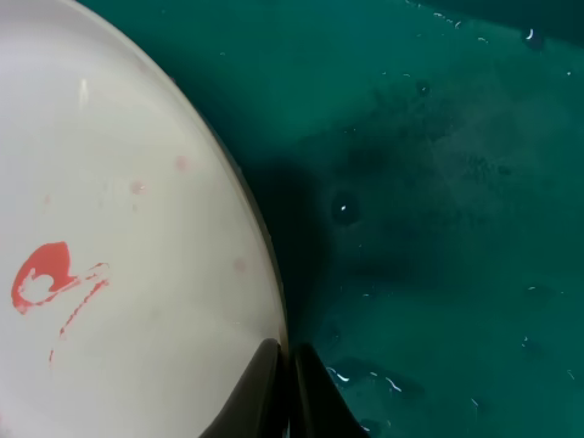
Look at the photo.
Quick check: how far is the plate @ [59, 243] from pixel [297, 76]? Approximately 100 mm
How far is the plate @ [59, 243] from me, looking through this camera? Approximately 136 mm
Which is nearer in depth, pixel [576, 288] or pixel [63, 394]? Pixel [576, 288]
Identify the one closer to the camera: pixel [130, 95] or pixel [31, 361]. Pixel [130, 95]
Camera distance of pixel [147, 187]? Approximately 124 mm
